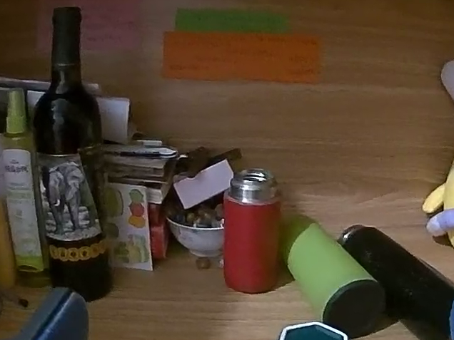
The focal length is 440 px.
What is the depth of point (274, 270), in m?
0.471
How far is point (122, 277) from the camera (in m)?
0.475
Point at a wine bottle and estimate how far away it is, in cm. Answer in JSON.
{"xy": [69, 162], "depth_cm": 37.3}
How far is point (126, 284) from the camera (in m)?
0.462
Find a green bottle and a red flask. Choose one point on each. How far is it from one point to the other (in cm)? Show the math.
Green bottle: pixel (332, 280), depth: about 38.9 cm
Red flask: pixel (250, 230), depth: about 44.1 cm
Difference in the image plane: about 8.6 cm
Depth difference = 44.1 - 38.9 = 5.2 cm
Total distance = sqrt(difference in the image plane^2 + depth difference^2) = sqrt(8.6^2 + 5.2^2) = 10.0 cm
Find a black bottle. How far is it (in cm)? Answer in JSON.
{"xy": [405, 288], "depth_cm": 38.9}
